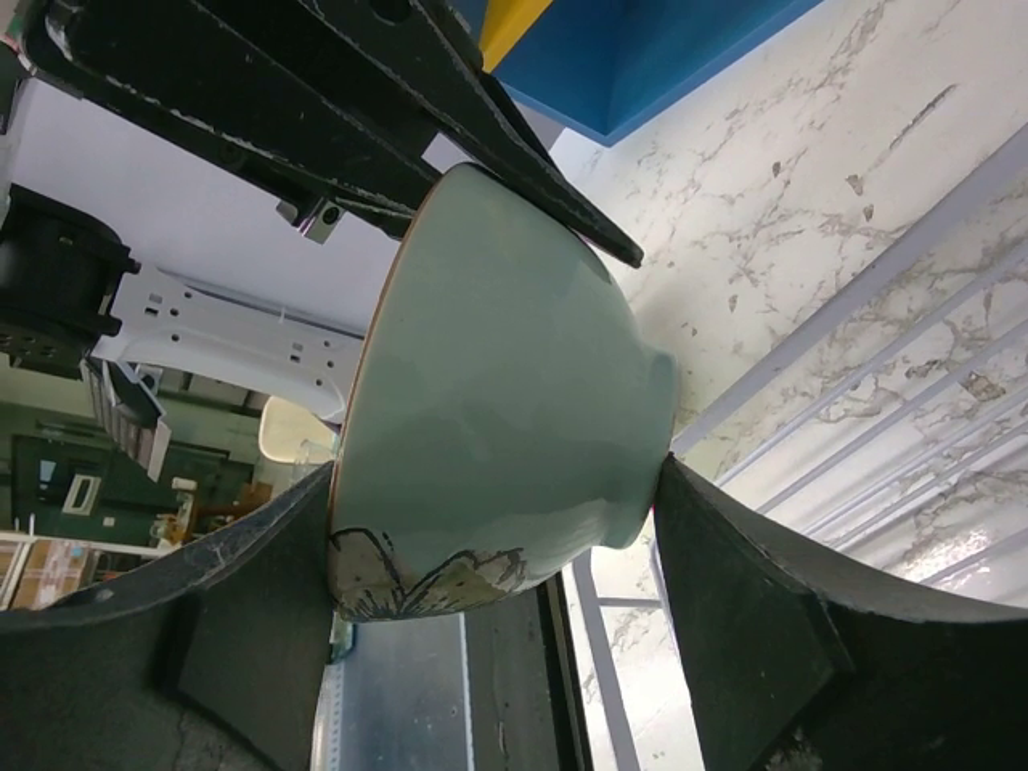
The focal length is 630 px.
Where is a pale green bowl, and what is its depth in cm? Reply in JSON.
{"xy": [511, 410], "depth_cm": 12.3}
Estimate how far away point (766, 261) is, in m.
0.371
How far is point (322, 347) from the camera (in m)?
0.520
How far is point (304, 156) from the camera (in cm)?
13.6
